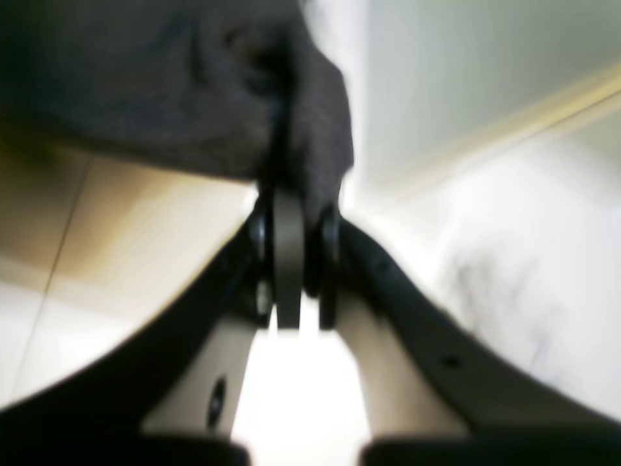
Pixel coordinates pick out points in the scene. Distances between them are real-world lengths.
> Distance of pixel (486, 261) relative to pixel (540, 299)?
14 cm
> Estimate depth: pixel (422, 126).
41 cm
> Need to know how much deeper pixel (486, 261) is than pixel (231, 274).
47 cm
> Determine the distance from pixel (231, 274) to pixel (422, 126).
38 cm
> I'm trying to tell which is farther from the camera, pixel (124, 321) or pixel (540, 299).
pixel (540, 299)
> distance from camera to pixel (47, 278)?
26 cm
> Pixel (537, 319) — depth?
58 cm
